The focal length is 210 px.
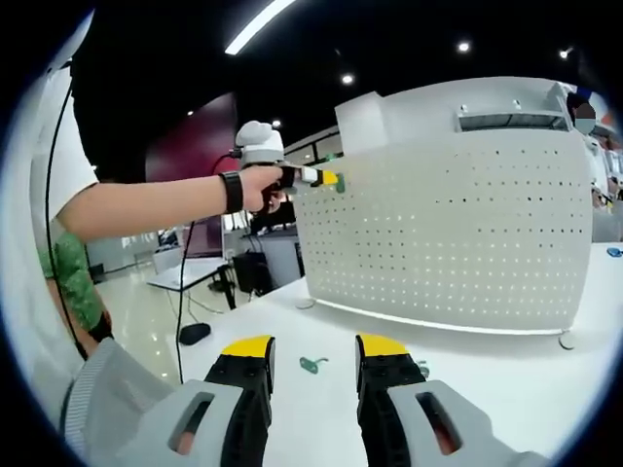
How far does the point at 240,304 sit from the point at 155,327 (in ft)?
4.109

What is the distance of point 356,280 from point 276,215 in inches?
107.35

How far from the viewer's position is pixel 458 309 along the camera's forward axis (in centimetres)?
31.4

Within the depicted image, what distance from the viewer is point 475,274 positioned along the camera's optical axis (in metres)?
0.283

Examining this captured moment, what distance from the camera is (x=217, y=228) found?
0.770 meters

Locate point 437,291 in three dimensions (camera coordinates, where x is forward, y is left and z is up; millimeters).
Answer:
(342, -239, -99)

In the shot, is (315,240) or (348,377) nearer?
(348,377)

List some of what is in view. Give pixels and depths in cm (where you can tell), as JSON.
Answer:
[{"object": "plate", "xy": [458, 233], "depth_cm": 29.7}, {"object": "hook", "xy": [339, 183]}, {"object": "white desk", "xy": [506, 360]}]

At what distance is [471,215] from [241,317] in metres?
0.609

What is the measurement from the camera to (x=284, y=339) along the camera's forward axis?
1.388 ft

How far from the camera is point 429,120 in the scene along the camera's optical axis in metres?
2.080

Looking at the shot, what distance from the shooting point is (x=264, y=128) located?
282 millimetres

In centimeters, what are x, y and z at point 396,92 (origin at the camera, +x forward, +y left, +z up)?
(225.6, -119.5, 216.2)

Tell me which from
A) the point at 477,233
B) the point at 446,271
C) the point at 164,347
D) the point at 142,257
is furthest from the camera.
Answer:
the point at 142,257

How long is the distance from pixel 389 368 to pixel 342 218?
0.406 m

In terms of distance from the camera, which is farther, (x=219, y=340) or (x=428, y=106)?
(x=428, y=106)

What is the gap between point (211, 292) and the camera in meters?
2.886

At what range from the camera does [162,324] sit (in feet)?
6.353
